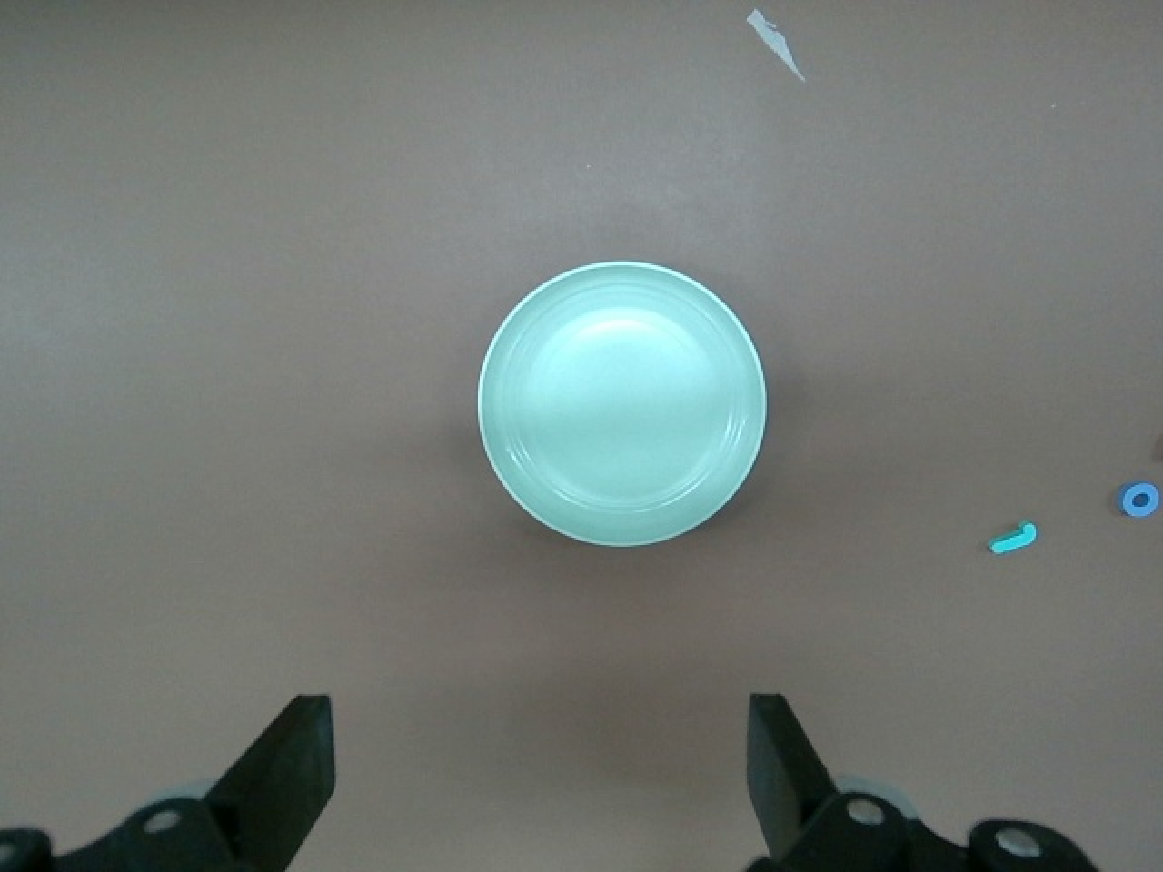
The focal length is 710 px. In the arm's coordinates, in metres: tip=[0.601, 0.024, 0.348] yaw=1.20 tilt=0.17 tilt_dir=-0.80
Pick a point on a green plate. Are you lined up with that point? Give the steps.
Green plate: pixel (624, 406)
Going straight down, the gripper lands at: (605, 414)
Error right in the picture ≈ 0.013 m
Error up in the picture ≈ 0.006 m
Picture right, in the arm's axes = (cos(yaw), sin(yaw)) = (cos(1.20), sin(1.20)) = (0.362, 0.932)
Picture up, in the arm's axes = (-sin(yaw), cos(yaw)) = (-0.932, 0.362)
Move = error right × picture right + error up × picture up = 0.013 × (0.362, 0.932) + 0.006 × (-0.932, 0.362) = (-0.001, 0.014) m
Target = tip + move = (0.601, 0.024) + (-0.001, 0.014) = (0.600, 0.038) m
Distance to move = √((-0.001)² + 0.014²) = 0.014 m
Lined up (within 0.02 m)? 0.014 < 0.02, so yes
